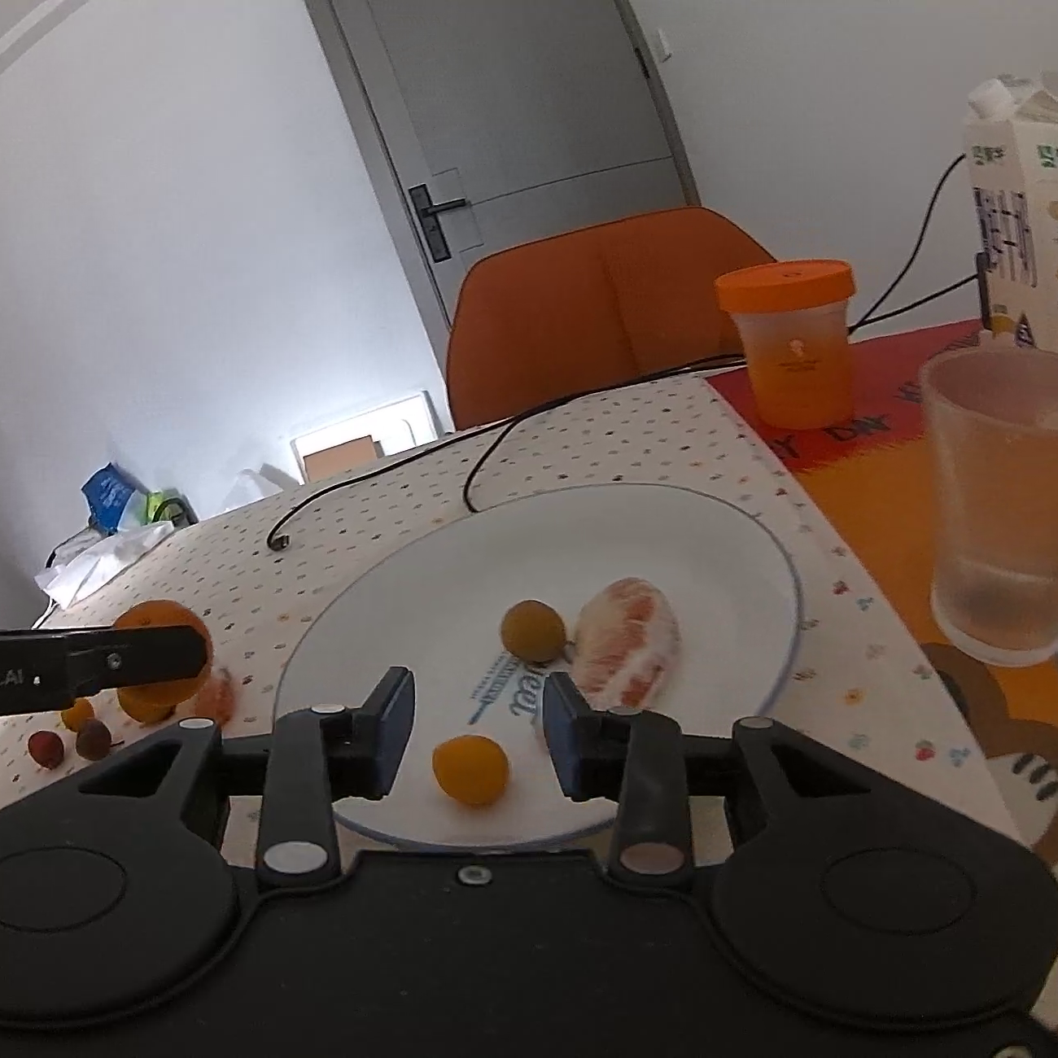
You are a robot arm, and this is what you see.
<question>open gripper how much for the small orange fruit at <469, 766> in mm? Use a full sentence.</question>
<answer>Width-wise, the small orange fruit at <469, 766> comes in at 25 millimetres.</answer>
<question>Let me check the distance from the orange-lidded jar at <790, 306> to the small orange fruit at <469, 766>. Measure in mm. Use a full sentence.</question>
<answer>The straight-line distance between the orange-lidded jar at <790, 306> and the small orange fruit at <469, 766> is 327 millimetres.</answer>
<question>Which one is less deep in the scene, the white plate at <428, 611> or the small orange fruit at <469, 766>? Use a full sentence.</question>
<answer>Between the white plate at <428, 611> and the small orange fruit at <469, 766>, the one that comes first in depth is the small orange fruit.</answer>
